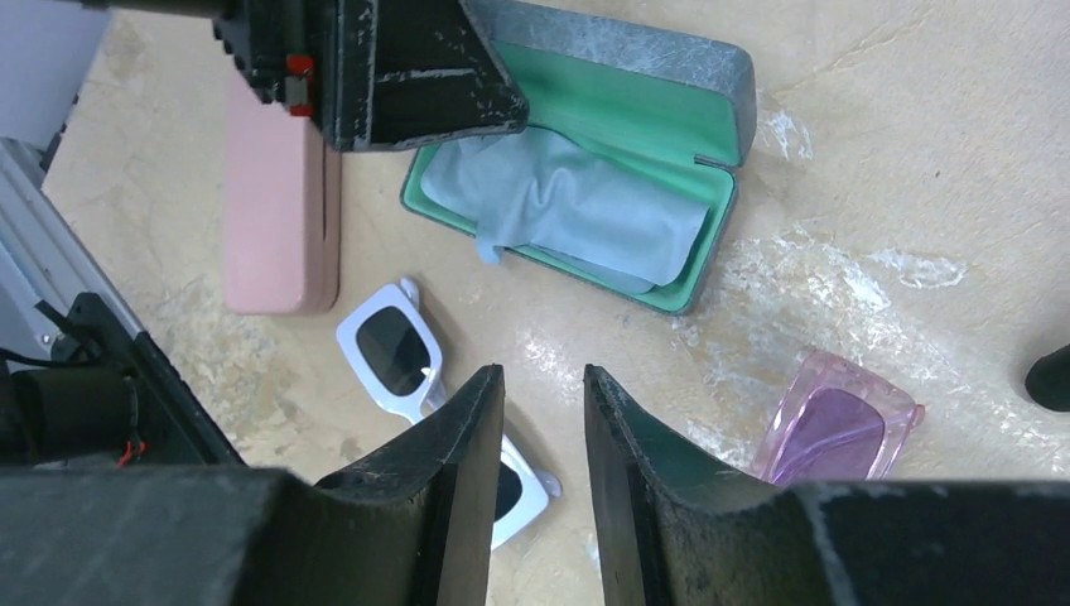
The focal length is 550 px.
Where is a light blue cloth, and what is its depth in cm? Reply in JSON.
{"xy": [544, 196], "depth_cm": 25.3}
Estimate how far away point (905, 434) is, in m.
0.198
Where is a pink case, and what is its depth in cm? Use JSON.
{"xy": [284, 167], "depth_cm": 31.3}
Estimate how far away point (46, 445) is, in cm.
34.0
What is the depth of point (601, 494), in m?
0.103
